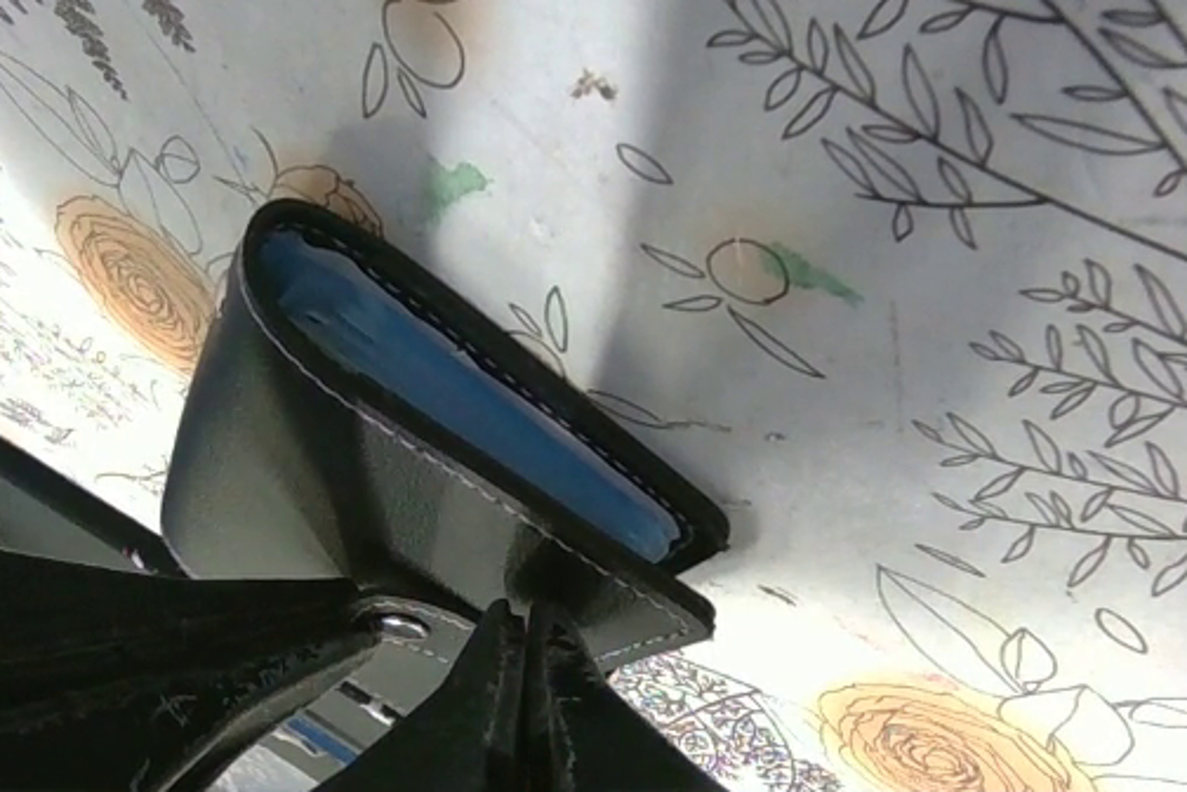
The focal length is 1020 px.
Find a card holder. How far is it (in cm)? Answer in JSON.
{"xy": [396, 460], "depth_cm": 13.1}
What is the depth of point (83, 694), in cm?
11.3
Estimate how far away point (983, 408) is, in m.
0.10
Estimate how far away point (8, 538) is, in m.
0.37
